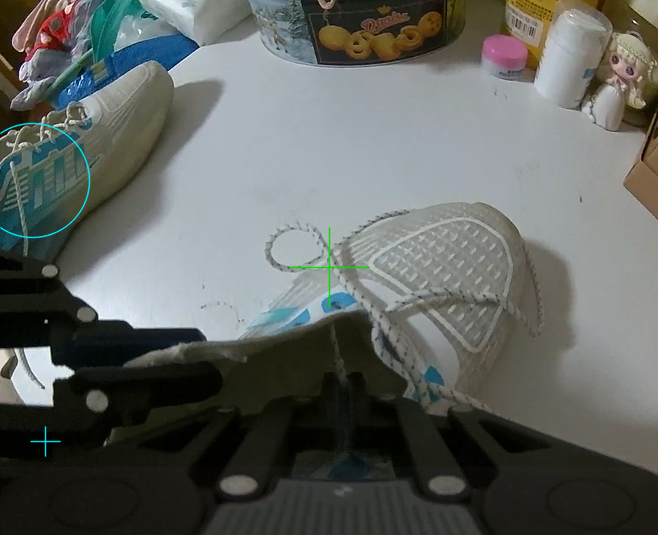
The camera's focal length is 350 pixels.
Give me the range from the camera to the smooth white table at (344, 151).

10.0 inches

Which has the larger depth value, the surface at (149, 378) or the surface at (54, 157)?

the surface at (54, 157)

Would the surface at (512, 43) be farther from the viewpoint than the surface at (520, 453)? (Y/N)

Y

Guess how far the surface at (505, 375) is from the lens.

7.1 inches

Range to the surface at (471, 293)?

5.5 inches

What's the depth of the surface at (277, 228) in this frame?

9.4 inches

